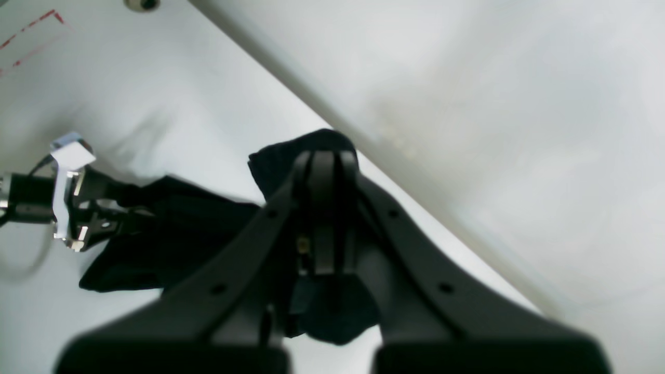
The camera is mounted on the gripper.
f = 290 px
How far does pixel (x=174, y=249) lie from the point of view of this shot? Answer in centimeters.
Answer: It's about 48.6 centimeters away.
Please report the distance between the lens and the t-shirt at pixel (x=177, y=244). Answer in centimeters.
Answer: That's 49.0 centimeters.
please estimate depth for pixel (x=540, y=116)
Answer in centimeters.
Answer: 43.9 centimeters or so.
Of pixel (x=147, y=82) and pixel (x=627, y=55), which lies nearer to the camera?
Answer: The nearer one is pixel (x=627, y=55).
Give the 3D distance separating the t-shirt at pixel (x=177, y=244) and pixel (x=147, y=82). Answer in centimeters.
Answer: Roughly 33.2 centimeters in a straight line.
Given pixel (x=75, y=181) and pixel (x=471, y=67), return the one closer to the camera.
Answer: The nearer one is pixel (x=75, y=181).
